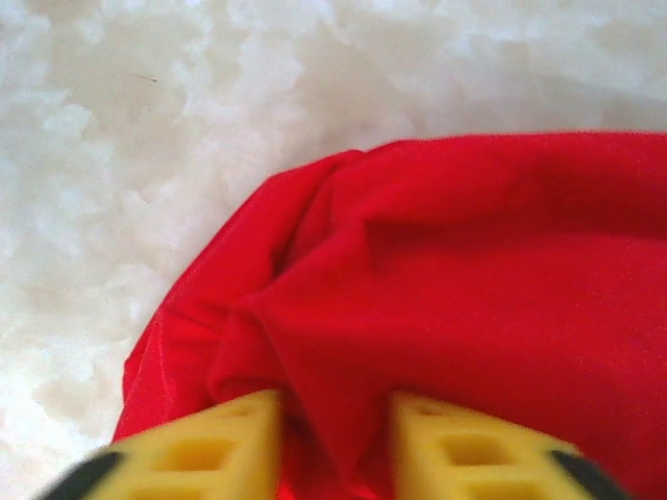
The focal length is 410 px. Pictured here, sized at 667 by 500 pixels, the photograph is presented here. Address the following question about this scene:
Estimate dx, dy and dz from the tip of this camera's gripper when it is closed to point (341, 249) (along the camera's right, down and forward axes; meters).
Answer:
(0.001, -0.036, 0.002)

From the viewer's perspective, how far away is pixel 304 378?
0.287ft

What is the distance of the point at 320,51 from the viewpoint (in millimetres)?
168

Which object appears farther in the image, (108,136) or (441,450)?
(108,136)

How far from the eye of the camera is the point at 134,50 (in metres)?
0.173

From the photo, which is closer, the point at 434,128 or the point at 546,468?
the point at 546,468

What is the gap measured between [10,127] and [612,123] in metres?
0.250

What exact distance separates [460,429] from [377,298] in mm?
34

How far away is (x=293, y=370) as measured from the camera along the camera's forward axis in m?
0.087

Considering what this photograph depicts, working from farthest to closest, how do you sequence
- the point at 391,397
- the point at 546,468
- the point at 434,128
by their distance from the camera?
1. the point at 434,128
2. the point at 391,397
3. the point at 546,468

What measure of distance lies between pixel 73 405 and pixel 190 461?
5.21 inches

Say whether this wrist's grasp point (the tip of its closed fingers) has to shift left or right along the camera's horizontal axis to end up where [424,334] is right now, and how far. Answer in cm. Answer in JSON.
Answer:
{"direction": "right", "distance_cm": 1.9}

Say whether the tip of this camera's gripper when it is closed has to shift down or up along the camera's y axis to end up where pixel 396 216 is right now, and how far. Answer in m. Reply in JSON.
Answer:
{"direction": "up", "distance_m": 0.045}

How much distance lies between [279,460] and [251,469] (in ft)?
0.086

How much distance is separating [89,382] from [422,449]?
0.519 feet

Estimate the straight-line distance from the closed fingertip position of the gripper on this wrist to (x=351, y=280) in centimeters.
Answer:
2.9

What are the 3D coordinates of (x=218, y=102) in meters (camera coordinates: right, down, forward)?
(-0.048, -0.063, 0.170)

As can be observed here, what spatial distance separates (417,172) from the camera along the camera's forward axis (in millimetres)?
110

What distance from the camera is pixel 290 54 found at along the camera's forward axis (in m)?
0.169

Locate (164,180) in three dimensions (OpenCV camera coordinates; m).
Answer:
(-0.071, -0.031, 0.170)

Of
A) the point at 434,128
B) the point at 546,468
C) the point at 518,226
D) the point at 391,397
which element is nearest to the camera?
the point at 546,468

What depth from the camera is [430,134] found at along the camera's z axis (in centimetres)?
16.5

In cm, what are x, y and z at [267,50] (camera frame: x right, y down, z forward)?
(-2.8, -8.5, 16.9)

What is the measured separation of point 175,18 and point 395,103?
10.0cm

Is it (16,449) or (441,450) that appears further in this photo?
(16,449)

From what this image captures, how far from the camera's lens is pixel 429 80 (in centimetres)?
16.5

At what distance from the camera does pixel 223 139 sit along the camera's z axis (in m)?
0.169
